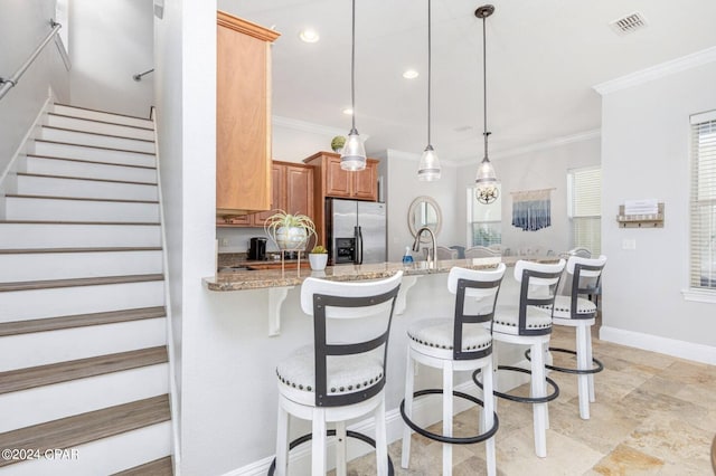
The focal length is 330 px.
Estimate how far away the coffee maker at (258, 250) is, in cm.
470.3
